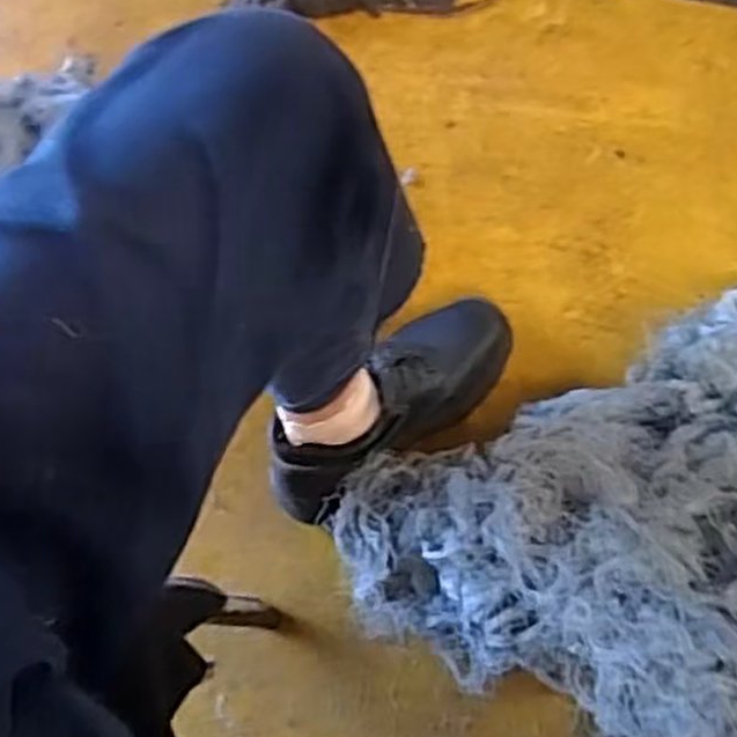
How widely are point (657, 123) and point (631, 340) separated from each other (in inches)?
11.34

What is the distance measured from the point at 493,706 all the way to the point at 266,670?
0.636 ft

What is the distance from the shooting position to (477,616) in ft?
2.399

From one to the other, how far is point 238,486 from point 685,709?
45.7 cm

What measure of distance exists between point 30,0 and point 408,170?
616mm

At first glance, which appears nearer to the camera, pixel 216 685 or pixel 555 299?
pixel 216 685

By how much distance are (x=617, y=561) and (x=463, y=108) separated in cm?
60.1

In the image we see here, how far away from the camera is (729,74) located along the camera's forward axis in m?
0.966

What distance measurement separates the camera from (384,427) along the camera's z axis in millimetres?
793

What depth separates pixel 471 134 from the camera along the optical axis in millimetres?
1015

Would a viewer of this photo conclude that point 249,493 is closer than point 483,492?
No

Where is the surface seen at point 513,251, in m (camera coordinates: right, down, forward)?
(0.158, -0.128, 0.936)

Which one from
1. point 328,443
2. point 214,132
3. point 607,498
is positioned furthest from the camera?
point 328,443

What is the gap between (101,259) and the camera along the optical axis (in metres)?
0.443

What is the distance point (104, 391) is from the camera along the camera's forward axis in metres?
0.454

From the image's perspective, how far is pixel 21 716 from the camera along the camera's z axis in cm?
33.8

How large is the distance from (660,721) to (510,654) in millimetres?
142

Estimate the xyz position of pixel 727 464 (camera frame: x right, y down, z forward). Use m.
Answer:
(0.290, 0.078, 0.686)

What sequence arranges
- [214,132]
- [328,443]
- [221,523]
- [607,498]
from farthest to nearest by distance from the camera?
1. [221,523]
2. [328,443]
3. [607,498]
4. [214,132]

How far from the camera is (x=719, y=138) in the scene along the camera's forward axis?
0.937 metres

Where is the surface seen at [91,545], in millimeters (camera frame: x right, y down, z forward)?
(-124, 78, 456)

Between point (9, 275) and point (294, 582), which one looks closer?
point (9, 275)

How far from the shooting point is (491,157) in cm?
99.5
